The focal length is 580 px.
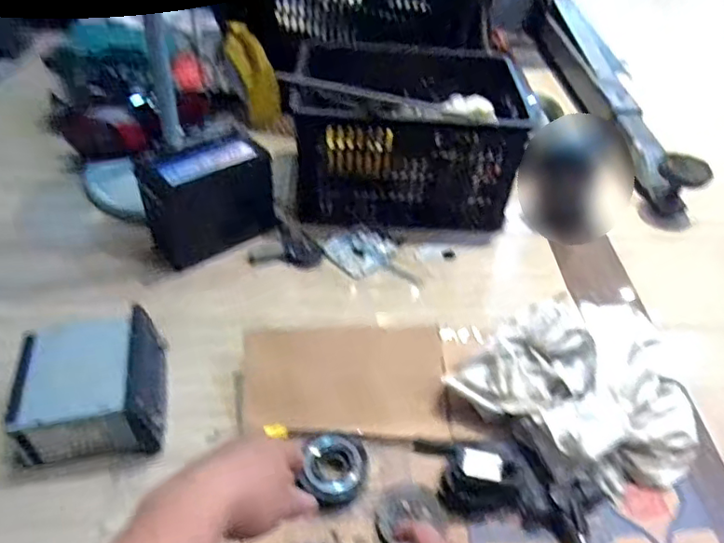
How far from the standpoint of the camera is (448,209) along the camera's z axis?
1.302 m

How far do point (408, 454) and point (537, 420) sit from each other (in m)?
0.207

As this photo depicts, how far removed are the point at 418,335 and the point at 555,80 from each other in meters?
1.371

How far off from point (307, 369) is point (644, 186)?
0.994m

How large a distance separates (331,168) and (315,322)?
0.339 m

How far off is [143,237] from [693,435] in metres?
1.213

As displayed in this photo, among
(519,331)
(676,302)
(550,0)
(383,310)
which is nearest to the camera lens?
(519,331)

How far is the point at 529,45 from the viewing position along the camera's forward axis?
82.42 inches

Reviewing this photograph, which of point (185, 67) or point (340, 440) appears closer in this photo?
point (340, 440)

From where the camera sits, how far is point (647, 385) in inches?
36.07

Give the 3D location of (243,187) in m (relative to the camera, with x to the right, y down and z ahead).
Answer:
(-0.254, -0.181, 1.272)

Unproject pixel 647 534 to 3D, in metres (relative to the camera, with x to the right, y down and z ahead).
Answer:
(0.414, 0.382, 0.819)

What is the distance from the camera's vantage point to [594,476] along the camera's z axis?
86.6 centimetres

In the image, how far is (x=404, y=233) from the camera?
131.6cm

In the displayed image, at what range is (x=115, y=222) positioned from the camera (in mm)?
1451

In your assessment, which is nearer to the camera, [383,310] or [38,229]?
[383,310]

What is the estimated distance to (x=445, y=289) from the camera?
122.3cm

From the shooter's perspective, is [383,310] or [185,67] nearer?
[383,310]

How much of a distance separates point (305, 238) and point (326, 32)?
0.638 meters

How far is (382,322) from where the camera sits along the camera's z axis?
118.2 cm

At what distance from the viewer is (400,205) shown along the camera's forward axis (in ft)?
4.292

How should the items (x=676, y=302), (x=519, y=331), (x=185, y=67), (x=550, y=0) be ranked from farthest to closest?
(x=550, y=0) → (x=185, y=67) → (x=676, y=302) → (x=519, y=331)

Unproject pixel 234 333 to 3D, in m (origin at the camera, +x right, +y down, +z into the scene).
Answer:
(-0.233, 0.115, 1.084)
